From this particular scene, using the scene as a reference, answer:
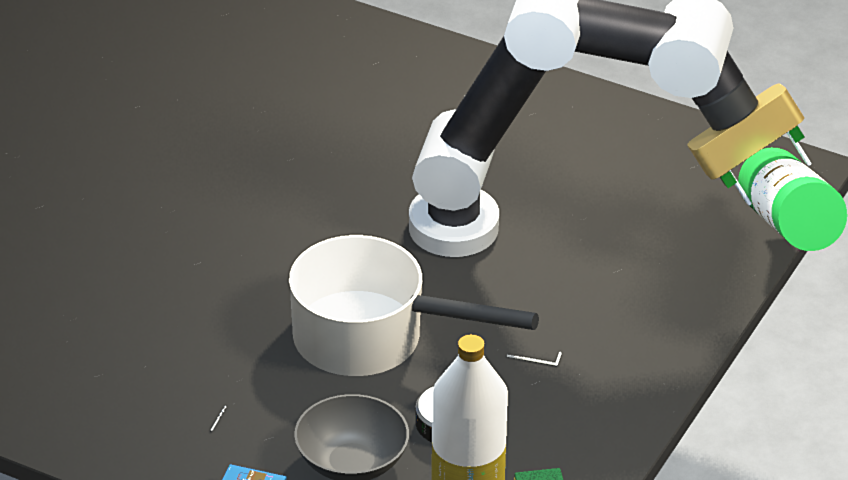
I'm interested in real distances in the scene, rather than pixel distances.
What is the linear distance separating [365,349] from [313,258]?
0.160 m

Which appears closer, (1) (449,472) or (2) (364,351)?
(1) (449,472)

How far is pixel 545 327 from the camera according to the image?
4332mm

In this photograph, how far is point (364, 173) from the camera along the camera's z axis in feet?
15.002

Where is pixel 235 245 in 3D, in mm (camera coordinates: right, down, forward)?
(-253, 7, 4453)

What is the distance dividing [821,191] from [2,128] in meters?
1.198

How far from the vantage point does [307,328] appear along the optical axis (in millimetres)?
4238

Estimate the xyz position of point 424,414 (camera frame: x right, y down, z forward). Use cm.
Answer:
(0.1, 21.8, 415.3)

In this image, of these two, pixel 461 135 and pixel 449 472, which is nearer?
pixel 449 472

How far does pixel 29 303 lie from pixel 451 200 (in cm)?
57.1

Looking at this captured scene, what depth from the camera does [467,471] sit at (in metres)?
3.915

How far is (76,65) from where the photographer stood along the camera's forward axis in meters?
4.755

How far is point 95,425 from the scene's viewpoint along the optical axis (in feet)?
13.725

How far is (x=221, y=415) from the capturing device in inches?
165.23

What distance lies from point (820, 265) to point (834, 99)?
444 mm

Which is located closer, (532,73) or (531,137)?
(532,73)

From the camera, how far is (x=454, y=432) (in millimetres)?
3879
